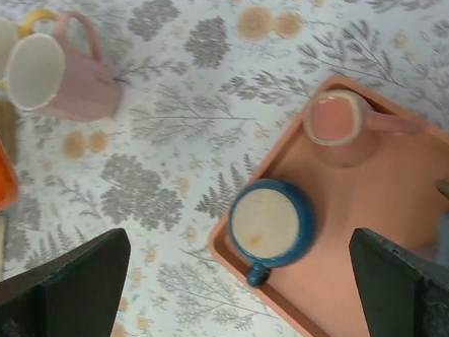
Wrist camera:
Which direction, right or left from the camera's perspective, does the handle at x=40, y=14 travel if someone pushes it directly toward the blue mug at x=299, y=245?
right

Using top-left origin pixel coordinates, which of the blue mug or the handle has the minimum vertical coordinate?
the handle

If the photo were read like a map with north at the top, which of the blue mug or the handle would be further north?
the handle

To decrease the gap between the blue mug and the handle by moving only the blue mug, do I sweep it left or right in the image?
left

